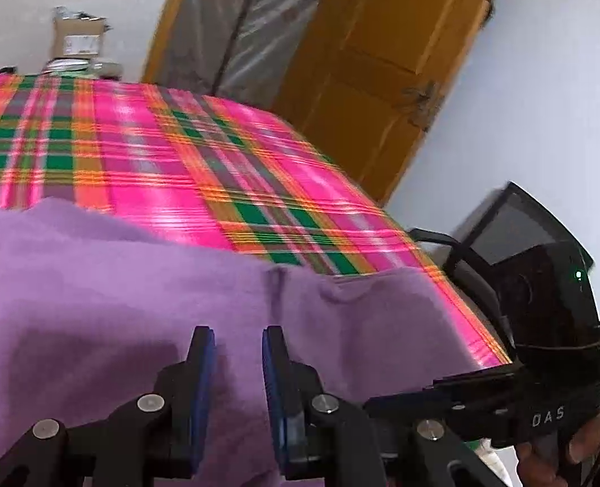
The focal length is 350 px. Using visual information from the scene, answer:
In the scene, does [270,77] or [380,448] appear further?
[270,77]

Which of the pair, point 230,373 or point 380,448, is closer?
point 380,448

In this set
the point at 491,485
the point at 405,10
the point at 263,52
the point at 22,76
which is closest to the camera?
the point at 491,485

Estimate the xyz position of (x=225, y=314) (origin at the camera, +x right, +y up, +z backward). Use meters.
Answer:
(-0.044, -0.043, -0.203)

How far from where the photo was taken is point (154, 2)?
105.3 centimetres

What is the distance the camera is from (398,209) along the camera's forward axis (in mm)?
1421

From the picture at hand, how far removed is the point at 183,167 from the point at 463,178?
1.144 m

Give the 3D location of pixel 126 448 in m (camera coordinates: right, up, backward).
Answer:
(-0.034, -0.043, -0.056)

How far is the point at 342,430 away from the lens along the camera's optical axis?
72mm

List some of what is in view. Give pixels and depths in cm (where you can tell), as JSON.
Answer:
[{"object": "desk", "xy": [74, 165], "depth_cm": 29.7}, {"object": "purple garment", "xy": [109, 328]}]

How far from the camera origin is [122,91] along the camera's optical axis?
53.5 cm

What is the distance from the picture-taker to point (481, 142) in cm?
114.9

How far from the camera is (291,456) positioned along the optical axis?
0.216 feet

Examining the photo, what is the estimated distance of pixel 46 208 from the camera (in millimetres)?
206

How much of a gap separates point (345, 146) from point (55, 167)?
4.204 ft

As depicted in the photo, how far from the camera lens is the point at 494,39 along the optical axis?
1.044 m

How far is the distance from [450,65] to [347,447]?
1.252m

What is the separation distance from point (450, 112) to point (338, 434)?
143.3cm
